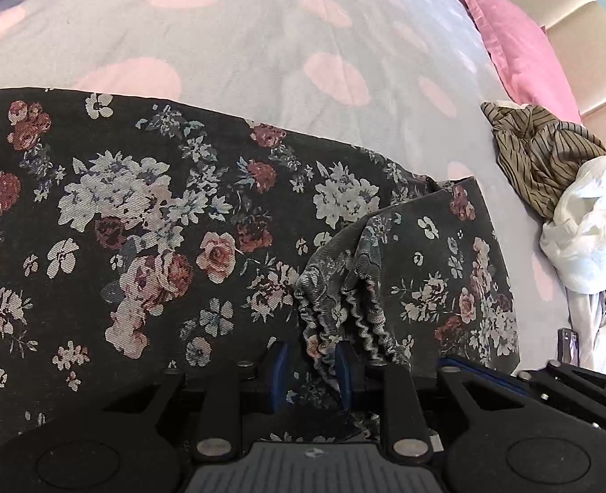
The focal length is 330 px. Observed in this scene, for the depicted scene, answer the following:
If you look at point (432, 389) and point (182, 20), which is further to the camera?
point (182, 20)

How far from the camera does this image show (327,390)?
154 mm

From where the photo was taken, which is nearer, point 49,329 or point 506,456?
point 506,456

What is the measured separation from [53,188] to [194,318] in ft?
0.308

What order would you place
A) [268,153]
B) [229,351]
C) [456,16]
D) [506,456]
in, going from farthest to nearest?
1. [456,16]
2. [268,153]
3. [229,351]
4. [506,456]

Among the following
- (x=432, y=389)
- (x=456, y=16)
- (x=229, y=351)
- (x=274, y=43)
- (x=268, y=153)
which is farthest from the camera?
(x=456, y=16)

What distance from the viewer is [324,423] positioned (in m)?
0.148

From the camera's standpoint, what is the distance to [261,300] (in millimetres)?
162

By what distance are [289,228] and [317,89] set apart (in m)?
0.132

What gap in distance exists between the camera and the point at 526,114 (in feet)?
1.580

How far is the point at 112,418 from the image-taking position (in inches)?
2.38

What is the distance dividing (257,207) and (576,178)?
0.512m

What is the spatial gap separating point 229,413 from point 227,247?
3.96 inches

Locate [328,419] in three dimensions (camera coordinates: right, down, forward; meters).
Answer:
(0.012, 0.084, 0.150)

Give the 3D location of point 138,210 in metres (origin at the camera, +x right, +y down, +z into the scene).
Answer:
(-0.077, -0.018, 0.145)

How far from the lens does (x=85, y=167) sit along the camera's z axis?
137mm

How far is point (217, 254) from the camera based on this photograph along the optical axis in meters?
0.159

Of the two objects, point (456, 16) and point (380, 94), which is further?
point (456, 16)

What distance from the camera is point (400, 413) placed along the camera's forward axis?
0.229 feet

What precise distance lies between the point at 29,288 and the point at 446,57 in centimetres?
57.1

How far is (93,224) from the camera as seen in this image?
132 mm

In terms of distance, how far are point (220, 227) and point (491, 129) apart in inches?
16.90

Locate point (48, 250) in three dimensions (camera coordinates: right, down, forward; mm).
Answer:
(-112, -1, 117)
